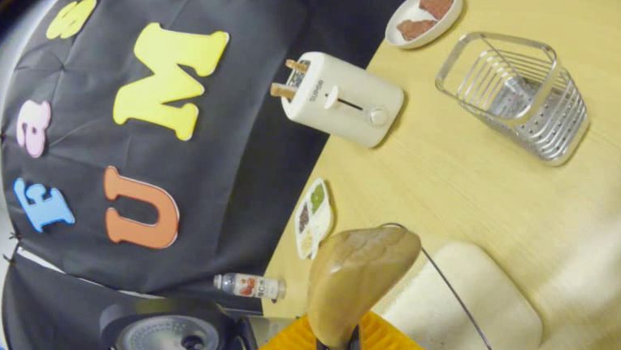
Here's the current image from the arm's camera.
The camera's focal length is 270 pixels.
Input: Looking at this photo, what's the depth of the spot at (293, 305)? Round it.
Output: 56 centimeters
Input: Tell me the distance from the camera to the small bottle @ (249, 285). Round it.
Output: 58 centimeters
Input: Which is more close to camera, the divided dish @ (314, 208) or the spot at (260, 203)?
Output: the divided dish @ (314, 208)
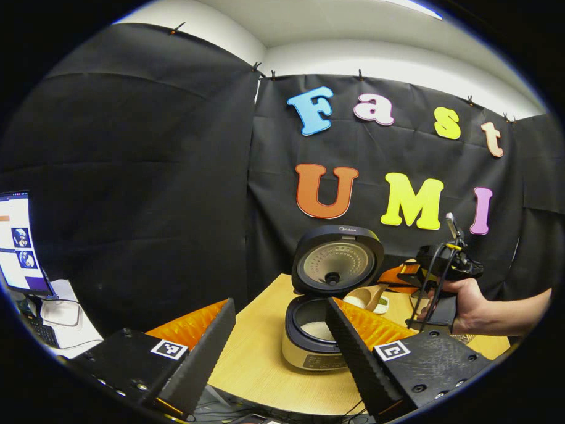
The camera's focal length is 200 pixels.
Input: Looking at this photo, what's the depth of the spot at (253, 192)? Round it.
Output: 103 centimeters
Input: Tell me the distance from the camera to the rice cooker @ (309, 354). Round it.
Output: 29 centimeters
Input: Which is more close to camera, the spot at (340, 129) or the spot at (136, 263)?
Output: the spot at (136, 263)
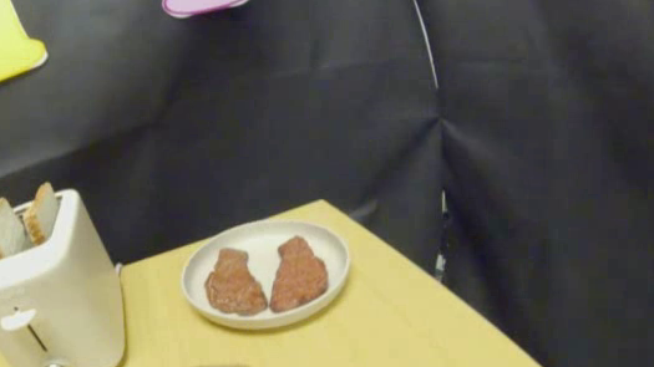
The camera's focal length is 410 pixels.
Input: Looking at this photo, what's the depth of the spot at (434, 128)? Round it.
Output: 92 centimeters
Input: Tell me the distance from the camera to the white toaster @ (45, 297). Round it.
Output: 26 centimeters
Input: Which is more close to camera, the spot at (335, 56) or the spot at (380, 273)?
Output: the spot at (380, 273)
